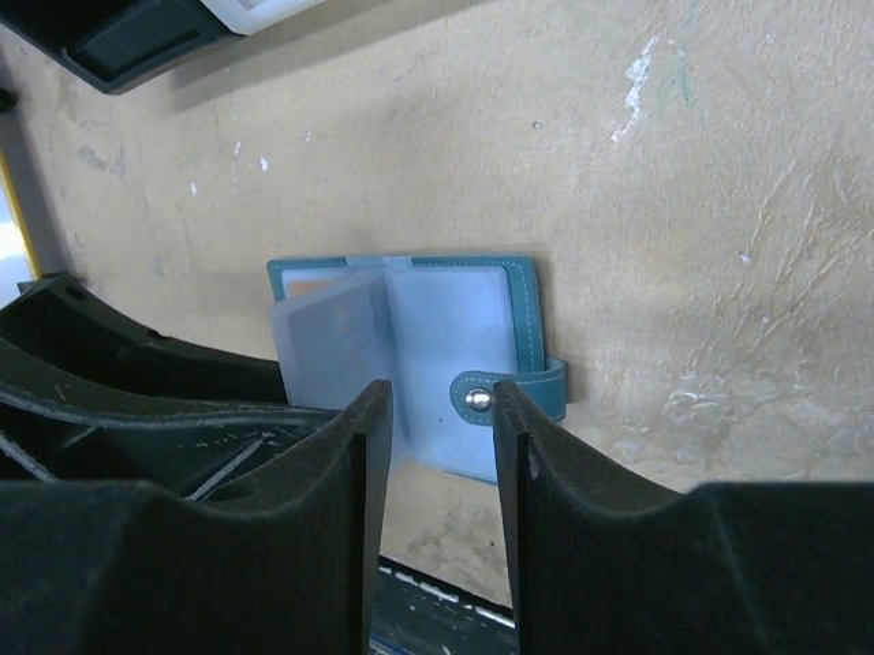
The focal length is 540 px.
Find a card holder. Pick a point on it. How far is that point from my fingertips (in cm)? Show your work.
Where the fingertips would meet: pixel (441, 391), depth ≈ 15.0 cm
Card holder: pixel (441, 326), depth ≈ 22.6 cm
Ahead = object depth − fingertip depth = 22.6 − 15.0 = 7.6 cm
Right of the fingertips ≈ -0.1 cm
Down from the fingertips ≈ -1.9 cm
Total distance = √(ahead² + right² + down²) = √(7.6² + (-0.1)² + (-1.9)²) = 7.8 cm
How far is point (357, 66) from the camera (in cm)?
21.9
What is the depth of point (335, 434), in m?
0.103
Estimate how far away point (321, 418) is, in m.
0.191
